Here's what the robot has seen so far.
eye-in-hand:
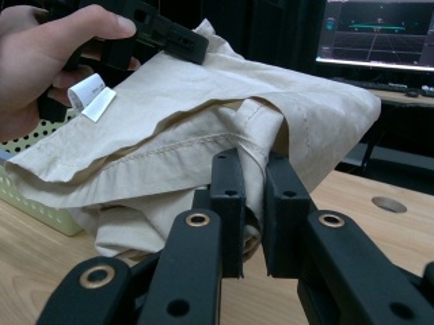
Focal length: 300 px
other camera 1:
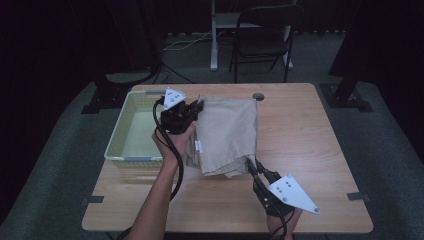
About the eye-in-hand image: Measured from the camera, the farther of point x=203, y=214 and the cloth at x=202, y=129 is the cloth at x=202, y=129.
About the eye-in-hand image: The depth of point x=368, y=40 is 1.580 m.
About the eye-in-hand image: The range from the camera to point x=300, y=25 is 2.030 m.
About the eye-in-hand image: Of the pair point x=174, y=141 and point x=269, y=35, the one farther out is point x=269, y=35.
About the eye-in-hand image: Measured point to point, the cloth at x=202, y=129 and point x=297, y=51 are 2.196 m apart.
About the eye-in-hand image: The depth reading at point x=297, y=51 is 2.087 m.
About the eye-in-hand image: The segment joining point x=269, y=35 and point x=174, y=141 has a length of 1.961 m.
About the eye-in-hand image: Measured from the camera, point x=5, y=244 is 0.304 m away.
